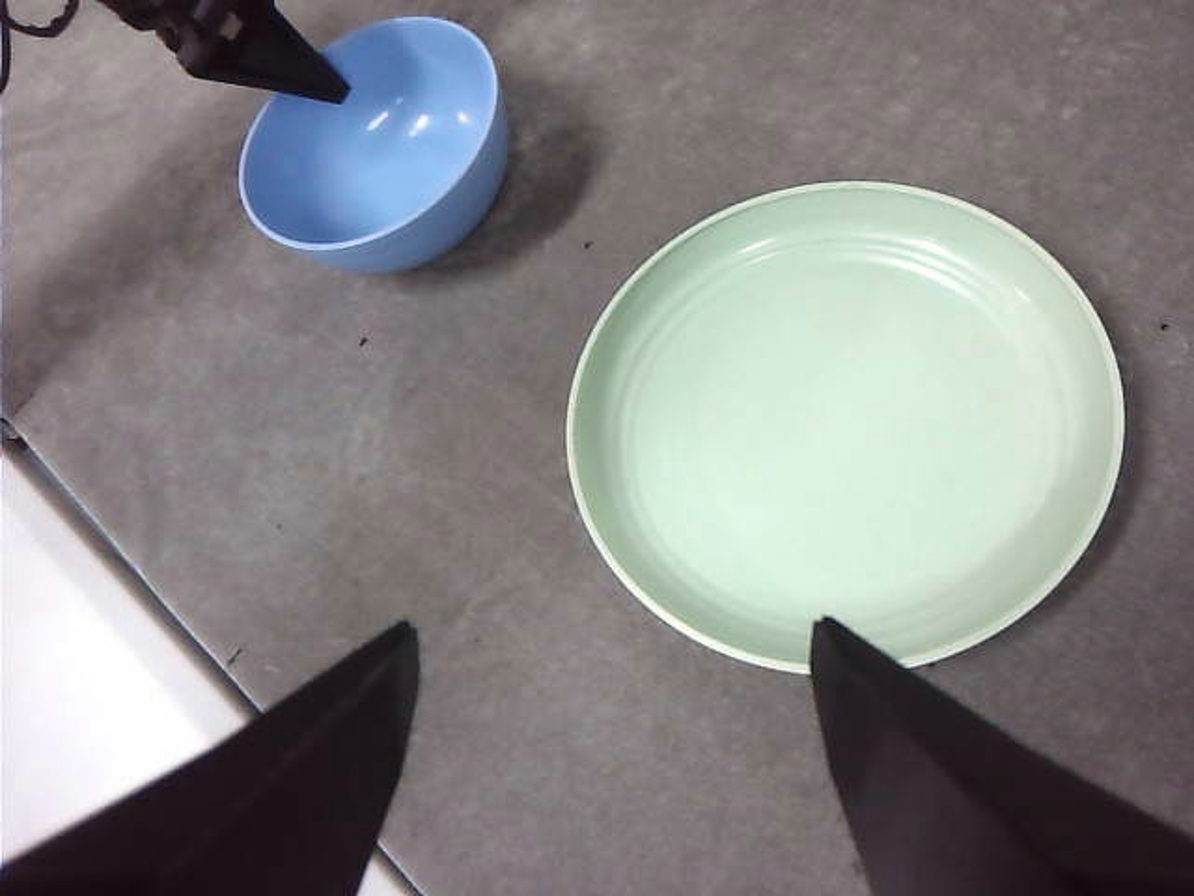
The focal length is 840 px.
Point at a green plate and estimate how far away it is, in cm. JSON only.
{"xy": [847, 402], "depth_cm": 33.5}
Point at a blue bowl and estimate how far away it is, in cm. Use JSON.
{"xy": [375, 182], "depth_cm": 44.3}
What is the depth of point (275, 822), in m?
0.082
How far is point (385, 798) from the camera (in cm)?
10.9
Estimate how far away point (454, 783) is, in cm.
32.3
